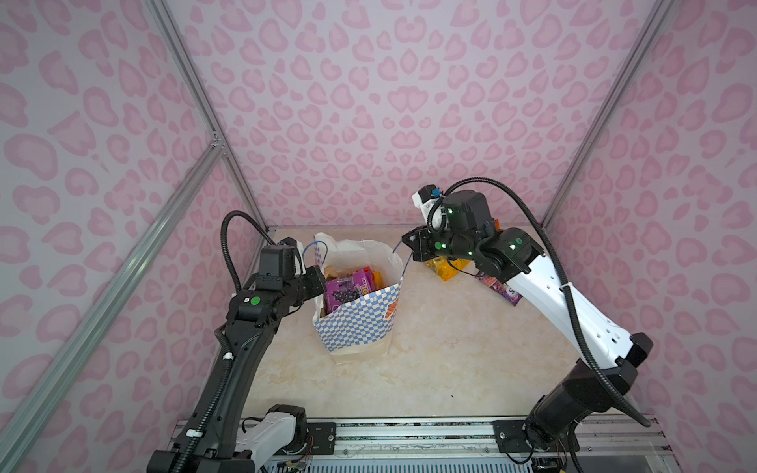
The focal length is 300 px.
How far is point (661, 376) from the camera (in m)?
0.767
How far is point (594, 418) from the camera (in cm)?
78.1
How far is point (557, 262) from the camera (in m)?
0.464
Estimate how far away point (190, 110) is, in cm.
82.8
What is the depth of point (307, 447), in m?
0.726
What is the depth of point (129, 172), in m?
0.640
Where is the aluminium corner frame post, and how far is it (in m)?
(184, 57), 0.757 m
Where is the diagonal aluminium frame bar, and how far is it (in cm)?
(92, 317), 53.5 cm
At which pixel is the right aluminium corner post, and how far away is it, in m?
(662, 8), 0.700 m
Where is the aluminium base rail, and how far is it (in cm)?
(361, 440), 76.1 cm
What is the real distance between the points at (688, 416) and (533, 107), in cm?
89.7
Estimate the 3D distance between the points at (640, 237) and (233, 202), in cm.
128.6
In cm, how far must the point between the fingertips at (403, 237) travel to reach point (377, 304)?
17.6
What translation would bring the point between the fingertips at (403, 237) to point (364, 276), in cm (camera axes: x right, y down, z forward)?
-9.9, 10.0, 11.5
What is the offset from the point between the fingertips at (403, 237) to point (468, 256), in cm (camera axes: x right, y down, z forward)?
10.8, 4.1, -15.3
